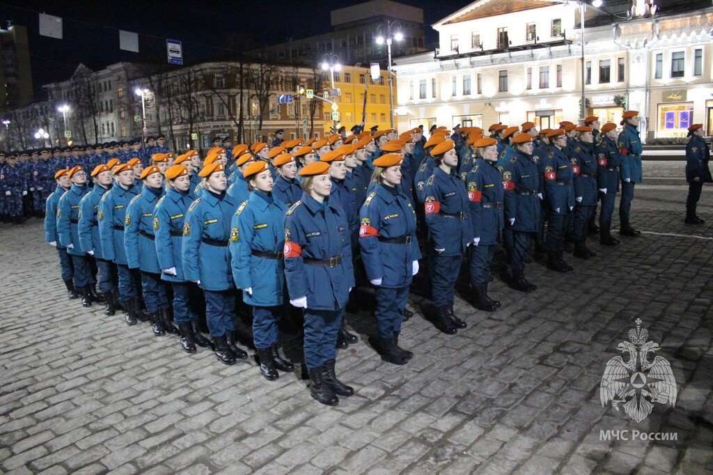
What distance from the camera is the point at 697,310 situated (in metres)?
7.48

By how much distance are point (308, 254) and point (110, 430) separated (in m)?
2.39

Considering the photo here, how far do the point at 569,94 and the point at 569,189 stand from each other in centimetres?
4514

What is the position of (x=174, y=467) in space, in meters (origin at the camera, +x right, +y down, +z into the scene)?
(-1.44, 1.82, 4.52)

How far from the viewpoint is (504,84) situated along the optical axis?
54.7 m

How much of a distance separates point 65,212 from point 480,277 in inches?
265

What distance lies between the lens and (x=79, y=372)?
658 cm

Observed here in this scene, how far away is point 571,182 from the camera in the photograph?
33.1ft

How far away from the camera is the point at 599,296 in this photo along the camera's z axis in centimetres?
834

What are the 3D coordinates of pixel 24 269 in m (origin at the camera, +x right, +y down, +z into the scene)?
(-7.30, 0.70, 12.56)

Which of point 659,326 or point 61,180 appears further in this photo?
point 61,180

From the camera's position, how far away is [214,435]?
16.3 feet

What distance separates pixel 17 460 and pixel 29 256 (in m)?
10.8

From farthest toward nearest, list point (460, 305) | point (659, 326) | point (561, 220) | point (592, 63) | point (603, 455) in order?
point (592, 63) > point (561, 220) > point (460, 305) > point (659, 326) > point (603, 455)

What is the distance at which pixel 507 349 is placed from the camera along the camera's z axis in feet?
21.5

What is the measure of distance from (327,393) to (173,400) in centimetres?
157

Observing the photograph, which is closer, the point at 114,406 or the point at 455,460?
the point at 455,460

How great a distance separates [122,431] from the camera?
16.9 ft

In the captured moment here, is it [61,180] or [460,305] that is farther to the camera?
[61,180]

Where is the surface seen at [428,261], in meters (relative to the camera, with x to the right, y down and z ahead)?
(1.03, 0.34, 8.19)

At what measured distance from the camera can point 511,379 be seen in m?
5.77

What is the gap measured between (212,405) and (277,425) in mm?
841

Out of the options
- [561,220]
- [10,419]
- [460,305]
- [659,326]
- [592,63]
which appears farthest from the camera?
[592,63]
